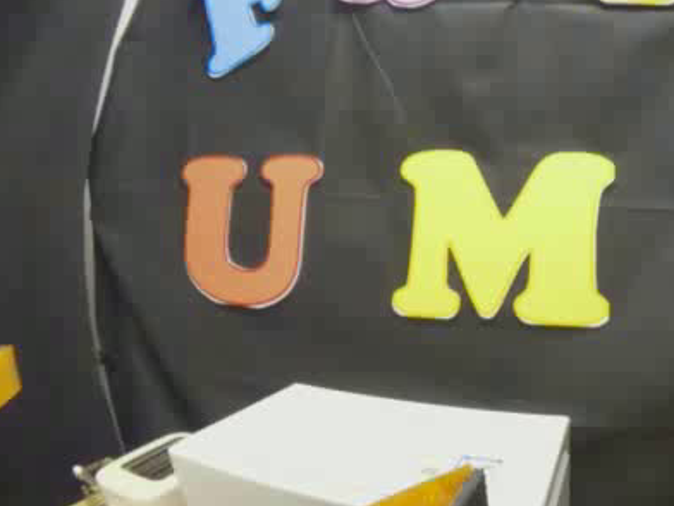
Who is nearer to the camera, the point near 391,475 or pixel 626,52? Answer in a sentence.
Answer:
In the depth comparison of the point near 391,475 and pixel 626,52, the closer one is the point near 391,475.
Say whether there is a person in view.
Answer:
No, there is no person in view.
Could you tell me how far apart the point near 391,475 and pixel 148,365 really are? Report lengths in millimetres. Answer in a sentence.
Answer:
A string stretched from the point near 391,475 to pixel 148,365 would measure 700 mm.
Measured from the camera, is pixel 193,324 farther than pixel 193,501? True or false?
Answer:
true
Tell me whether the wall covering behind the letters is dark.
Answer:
Yes, the covering behind the letters is black.
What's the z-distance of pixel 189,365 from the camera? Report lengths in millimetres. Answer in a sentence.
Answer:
From where the picture was taken, pixel 189,365 is about 1061 mm away.
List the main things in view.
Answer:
Colorful letters, black backdrop, white box-shaped object, cream-colored machine, orange-yellow gripper parts
